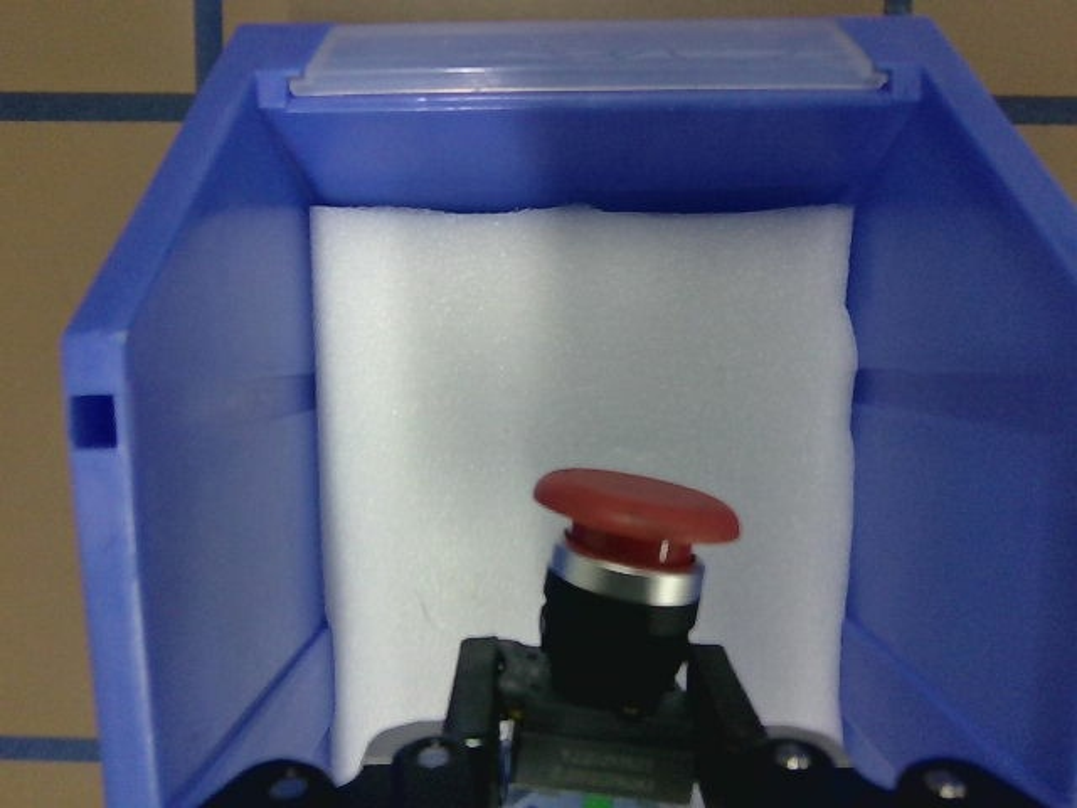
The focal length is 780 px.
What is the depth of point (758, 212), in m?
0.25
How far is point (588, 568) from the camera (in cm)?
14.1
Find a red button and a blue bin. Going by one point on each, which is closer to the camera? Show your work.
Red button: pixel (633, 520), depth ~ 14.4 cm
Blue bin: pixel (189, 344), depth ~ 18.1 cm
Comparison: 14.4 < 18.1
Closer to the camera: red button
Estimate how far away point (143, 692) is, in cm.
16.4
